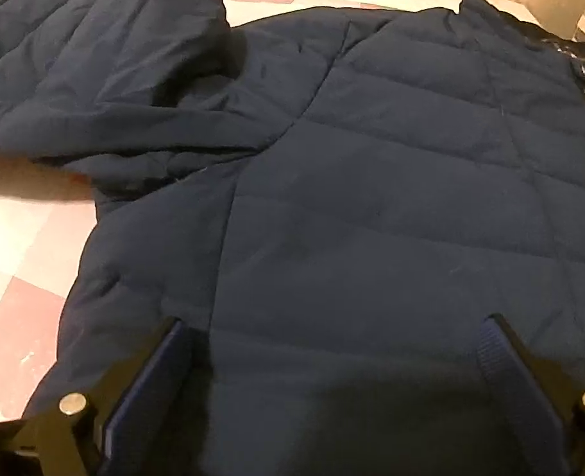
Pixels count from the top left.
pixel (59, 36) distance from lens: 17.8 cm
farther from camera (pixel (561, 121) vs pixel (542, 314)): pixel (561, 121)
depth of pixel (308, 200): 15.5 cm
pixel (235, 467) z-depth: 9.4 cm
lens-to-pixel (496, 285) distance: 13.3 cm
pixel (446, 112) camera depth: 19.2 cm
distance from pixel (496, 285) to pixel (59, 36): 25.5 cm
